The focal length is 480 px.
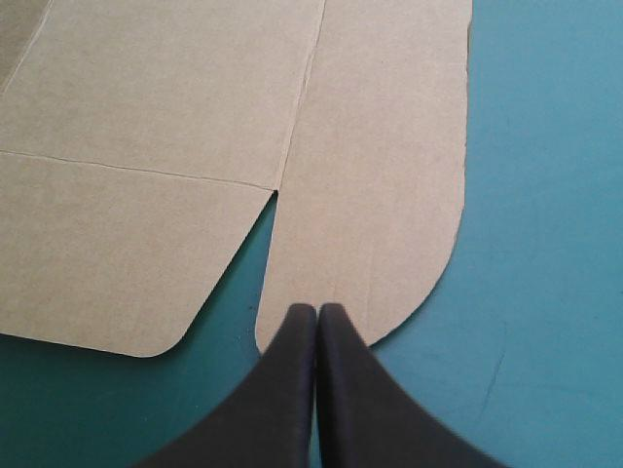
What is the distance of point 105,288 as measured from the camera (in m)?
0.242

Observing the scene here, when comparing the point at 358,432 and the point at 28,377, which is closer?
the point at 358,432

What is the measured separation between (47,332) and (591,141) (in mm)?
295

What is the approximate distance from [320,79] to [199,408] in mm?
193

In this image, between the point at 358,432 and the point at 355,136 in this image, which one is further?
the point at 355,136

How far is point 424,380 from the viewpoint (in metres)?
0.215

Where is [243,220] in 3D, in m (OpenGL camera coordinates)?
(-0.035, -0.005, -0.253)

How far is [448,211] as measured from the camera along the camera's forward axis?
24.9 cm

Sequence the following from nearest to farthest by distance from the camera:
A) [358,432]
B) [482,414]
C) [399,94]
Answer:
[358,432], [482,414], [399,94]

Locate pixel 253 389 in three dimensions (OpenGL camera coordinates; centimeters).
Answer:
(-0.9, -2.9, -8.0)

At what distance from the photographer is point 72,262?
0.820 feet

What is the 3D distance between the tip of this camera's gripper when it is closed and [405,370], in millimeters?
111

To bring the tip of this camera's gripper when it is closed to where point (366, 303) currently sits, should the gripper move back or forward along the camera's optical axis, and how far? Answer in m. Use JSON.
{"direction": "forward", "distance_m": 0.109}

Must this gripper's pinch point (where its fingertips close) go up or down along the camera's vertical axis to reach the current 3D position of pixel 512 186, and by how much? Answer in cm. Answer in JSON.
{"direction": "up", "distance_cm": 4.5}

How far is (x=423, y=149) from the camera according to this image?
0.265 meters

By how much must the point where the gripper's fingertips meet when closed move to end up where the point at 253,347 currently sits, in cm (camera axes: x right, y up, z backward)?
(-2.8, -3.2, -10.4)

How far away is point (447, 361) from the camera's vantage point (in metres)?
0.218

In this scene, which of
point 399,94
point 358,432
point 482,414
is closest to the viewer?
point 358,432

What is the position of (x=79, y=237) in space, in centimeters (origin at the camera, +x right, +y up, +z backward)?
(-12.2, -1.4, -25.6)

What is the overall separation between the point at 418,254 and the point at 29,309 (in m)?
0.195

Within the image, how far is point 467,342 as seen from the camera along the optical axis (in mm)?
220

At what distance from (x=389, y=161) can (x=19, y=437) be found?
0.223m

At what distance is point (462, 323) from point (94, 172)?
0.211 meters

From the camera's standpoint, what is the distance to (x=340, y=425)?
0.070 meters

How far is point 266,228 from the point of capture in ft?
0.829

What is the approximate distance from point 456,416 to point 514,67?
0.197m

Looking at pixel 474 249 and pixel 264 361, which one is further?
pixel 474 249
